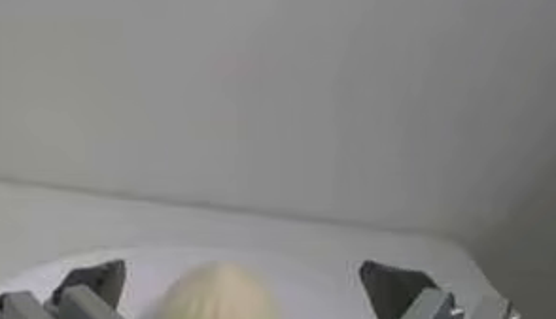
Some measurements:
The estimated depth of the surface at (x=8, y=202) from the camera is 59.2 cm.
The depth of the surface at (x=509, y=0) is 59.1 cm.
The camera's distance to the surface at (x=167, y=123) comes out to 62.6 cm.
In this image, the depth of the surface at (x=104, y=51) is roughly 60.6 cm.
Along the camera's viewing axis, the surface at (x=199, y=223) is 62.3 cm out.
